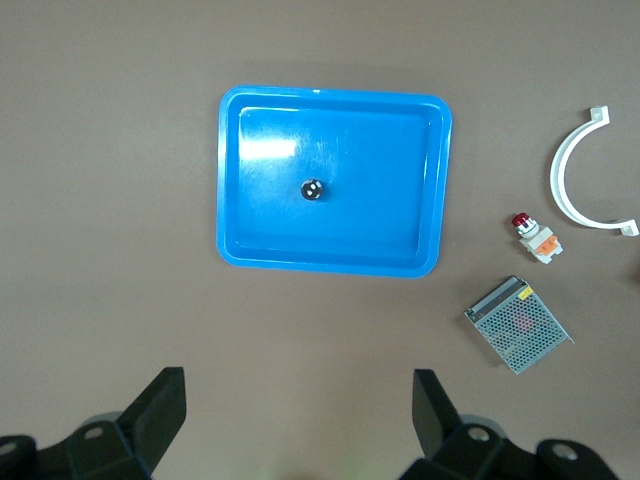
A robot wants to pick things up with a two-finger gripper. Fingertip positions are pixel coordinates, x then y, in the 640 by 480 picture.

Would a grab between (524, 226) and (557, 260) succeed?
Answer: No

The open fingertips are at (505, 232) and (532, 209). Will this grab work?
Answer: Yes

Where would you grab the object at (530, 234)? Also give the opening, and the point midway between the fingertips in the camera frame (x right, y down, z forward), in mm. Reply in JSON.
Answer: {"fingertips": [[516, 249], [547, 222]], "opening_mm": 60, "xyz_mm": [320, -13, 591]}

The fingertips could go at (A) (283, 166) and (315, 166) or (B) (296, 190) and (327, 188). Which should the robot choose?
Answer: B

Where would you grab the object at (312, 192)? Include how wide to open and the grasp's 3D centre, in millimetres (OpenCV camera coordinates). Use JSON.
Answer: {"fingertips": [[296, 189], [328, 189]], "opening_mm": 48, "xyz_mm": [-16, -82, 578]}

